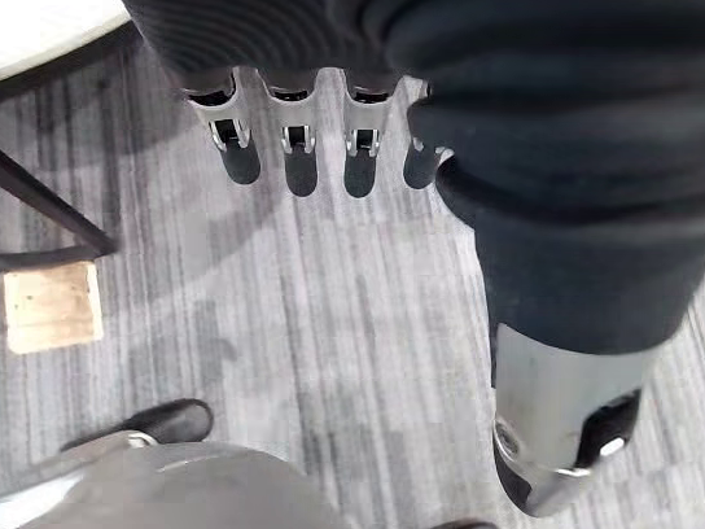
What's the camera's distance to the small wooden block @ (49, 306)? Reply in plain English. 19.6 inches, roughly.
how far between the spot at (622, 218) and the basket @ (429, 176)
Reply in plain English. I can't find the basket in this picture.
